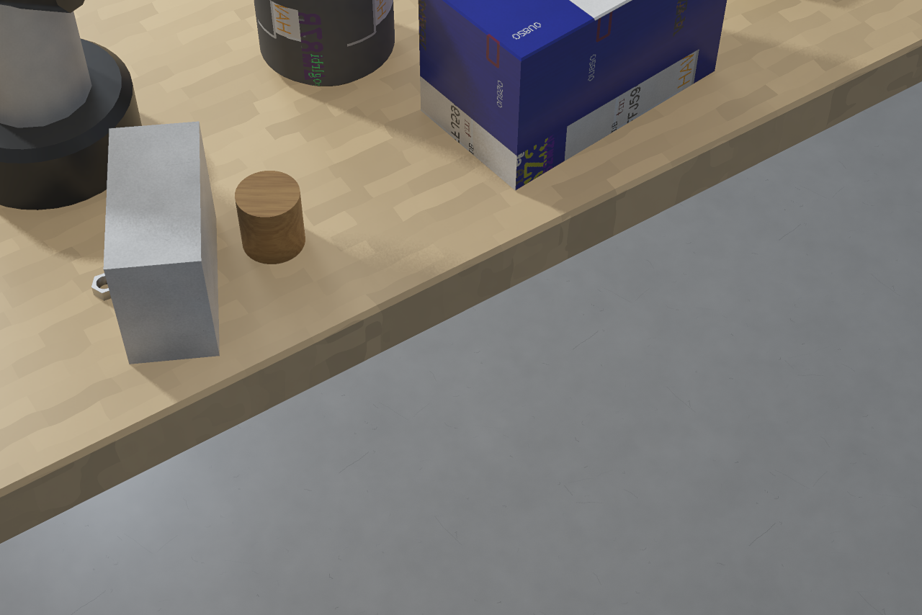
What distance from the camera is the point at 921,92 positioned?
1.849m

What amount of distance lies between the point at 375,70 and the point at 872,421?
3.259 ft

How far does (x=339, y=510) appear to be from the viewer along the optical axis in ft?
4.781

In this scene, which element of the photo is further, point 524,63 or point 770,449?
point 770,449

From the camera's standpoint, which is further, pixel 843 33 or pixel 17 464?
pixel 843 33

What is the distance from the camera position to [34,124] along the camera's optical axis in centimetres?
60.8

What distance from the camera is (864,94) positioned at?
700mm

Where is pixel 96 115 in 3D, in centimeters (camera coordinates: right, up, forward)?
(-14.9, 7.9, 61.3)

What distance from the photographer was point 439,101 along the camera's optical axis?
64.8cm

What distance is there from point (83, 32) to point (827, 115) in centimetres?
34.9

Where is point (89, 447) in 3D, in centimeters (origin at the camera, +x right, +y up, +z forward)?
(-13.6, -5.1, 55.0)

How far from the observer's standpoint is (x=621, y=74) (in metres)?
0.633

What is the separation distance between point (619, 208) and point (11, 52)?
0.844ft

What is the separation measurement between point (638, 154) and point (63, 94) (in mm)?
242

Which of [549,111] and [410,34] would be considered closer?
[549,111]

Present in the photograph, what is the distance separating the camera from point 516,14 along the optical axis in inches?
23.50

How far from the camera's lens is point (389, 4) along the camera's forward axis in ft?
2.171
